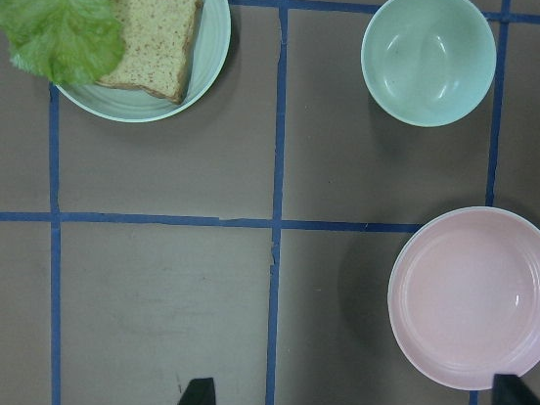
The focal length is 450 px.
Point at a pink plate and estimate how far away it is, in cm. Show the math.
Pixel: (476, 285)
Endpoints: (476, 207), (476, 389)
Apparent size = 389 − 207 = 182 px
True size ≈ 20.8 cm
Distance = focal length × true size ÷ apparent size = 450 × 20.8 ÷ 182 = 51.4 cm
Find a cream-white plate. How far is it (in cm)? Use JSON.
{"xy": [118, 105], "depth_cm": 48.3}
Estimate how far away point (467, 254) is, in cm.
52.0
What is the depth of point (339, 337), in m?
0.528
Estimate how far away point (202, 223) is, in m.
0.508
